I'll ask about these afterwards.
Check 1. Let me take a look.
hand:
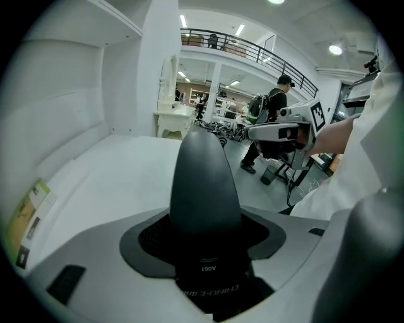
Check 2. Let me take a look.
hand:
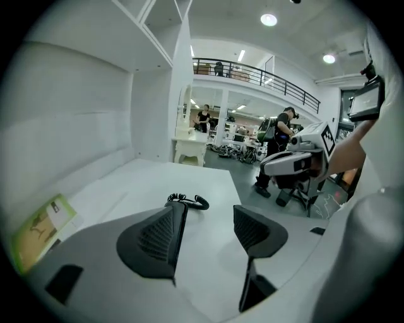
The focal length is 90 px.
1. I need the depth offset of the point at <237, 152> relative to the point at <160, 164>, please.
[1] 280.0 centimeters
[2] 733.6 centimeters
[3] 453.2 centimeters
[1]
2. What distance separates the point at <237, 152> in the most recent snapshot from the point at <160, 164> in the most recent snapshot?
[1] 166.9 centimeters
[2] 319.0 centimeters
[2]
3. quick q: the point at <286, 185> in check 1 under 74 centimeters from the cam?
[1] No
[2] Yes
[1]
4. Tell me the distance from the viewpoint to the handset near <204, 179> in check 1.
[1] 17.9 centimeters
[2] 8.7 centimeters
[2]
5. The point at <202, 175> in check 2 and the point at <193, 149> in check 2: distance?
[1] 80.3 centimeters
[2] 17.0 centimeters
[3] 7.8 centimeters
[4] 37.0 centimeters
[1]
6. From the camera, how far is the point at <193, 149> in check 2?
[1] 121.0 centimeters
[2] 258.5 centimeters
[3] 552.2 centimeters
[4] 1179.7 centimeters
[1]
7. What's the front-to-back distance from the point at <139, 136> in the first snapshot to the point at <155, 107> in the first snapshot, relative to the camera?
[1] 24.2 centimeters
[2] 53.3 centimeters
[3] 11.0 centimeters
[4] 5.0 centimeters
[2]
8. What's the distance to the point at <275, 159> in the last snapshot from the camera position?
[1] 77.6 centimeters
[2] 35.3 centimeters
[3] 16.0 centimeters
[3]
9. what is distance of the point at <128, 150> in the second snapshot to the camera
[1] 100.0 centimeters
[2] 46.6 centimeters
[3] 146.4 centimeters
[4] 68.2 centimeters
[2]
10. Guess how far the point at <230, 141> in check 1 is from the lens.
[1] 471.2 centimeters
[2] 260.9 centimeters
[2]
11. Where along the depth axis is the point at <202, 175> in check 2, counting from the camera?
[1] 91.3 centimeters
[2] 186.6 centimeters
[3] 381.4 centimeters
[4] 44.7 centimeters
[4]
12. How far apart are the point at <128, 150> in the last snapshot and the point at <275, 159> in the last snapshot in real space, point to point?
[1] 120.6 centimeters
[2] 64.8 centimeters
[2]
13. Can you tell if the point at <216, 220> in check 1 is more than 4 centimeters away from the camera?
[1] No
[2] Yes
[2]
